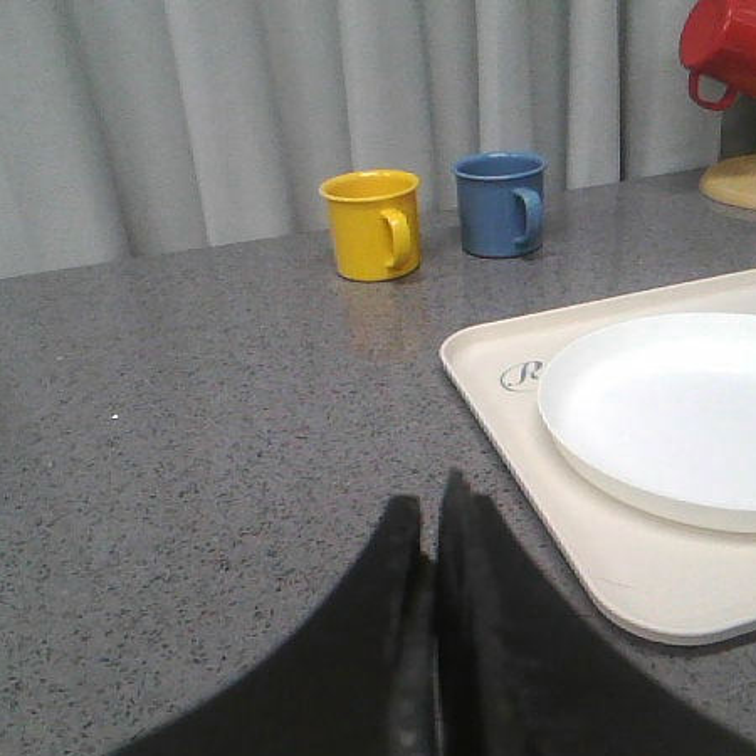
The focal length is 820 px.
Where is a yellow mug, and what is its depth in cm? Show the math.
Position in the image: (370, 202)
Edge pixels: (331, 225), (419, 225)
Apparent size = 419 - 331 = 88 px
Real size ~ 6.6 cm
Depth = focal length * real size / apparent size = 820 * 6.6 / 88 = 61.5 cm
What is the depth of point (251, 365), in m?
0.523
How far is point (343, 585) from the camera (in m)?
0.094
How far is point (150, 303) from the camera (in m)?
0.629
